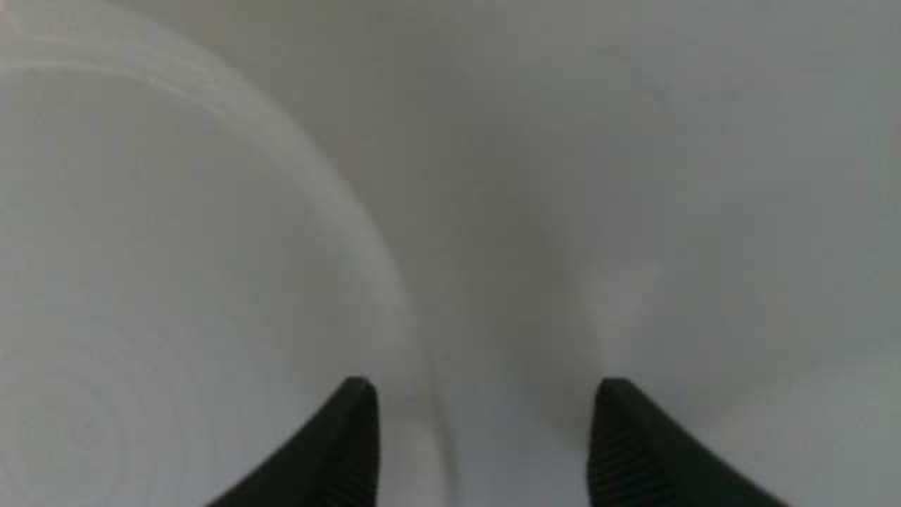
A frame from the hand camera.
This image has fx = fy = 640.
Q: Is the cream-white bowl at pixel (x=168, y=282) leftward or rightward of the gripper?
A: left
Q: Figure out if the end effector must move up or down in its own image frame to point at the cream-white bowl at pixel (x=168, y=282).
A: up
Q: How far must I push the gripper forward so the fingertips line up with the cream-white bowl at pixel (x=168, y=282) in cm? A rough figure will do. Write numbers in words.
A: three centimetres
